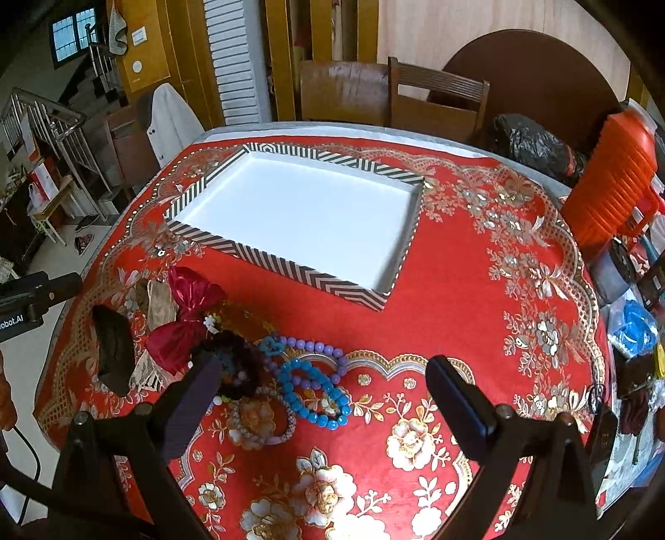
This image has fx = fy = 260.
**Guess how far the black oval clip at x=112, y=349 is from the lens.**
19.1 cm.

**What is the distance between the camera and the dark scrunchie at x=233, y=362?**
21.6 cm.

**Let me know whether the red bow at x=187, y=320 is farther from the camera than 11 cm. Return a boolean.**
True

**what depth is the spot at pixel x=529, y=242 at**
31.1 cm.

